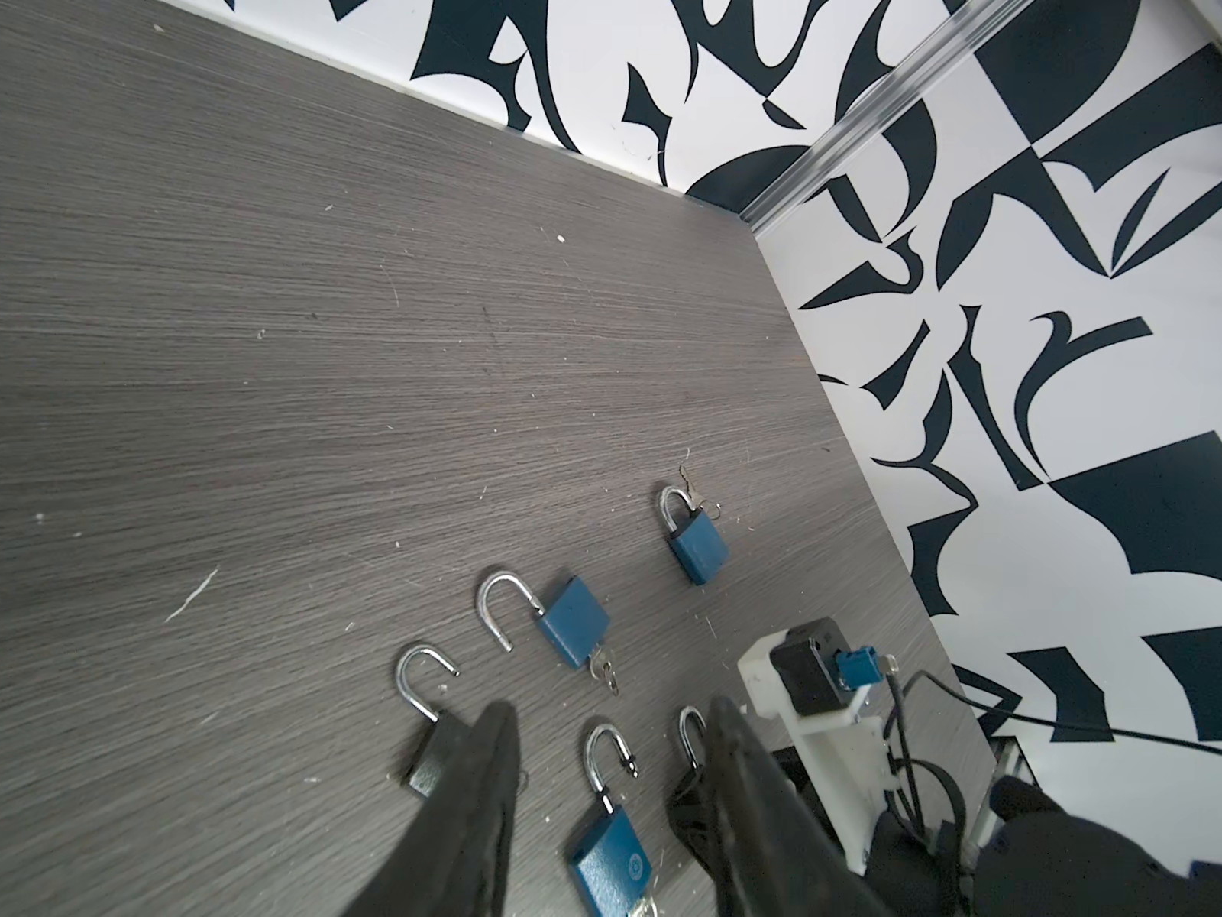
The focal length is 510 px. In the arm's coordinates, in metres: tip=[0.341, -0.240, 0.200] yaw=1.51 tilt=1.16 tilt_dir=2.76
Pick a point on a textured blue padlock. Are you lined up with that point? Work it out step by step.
Textured blue padlock: pixel (696, 542)
Spot straight below the gripper: (339, 777)
Offset right in the picture ≈ 0.216 m
Offset up in the picture ≈ 0.145 m
Picture right, in the arm's axes = (cos(yaw), sin(yaw)) = (cos(1.51), sin(1.51)) = (0.061, 0.998)
Picture up, in the arm's axes = (-sin(yaw), cos(yaw)) = (-0.998, 0.061)
Move = offset right × picture right + offset up × picture up = 0.216 × (0.061, 0.998) + 0.145 × (-0.998, 0.061) = (-0.132, 0.224) m
Goal = tip + move = (0.341, -0.240) + (-0.132, 0.224) = (0.209, -0.016) m
Length of the move = √((-0.132)² + 0.224²) = 0.260 m
Lined up (within 0.02 m)? 0.260 ≥ 0.02, so no
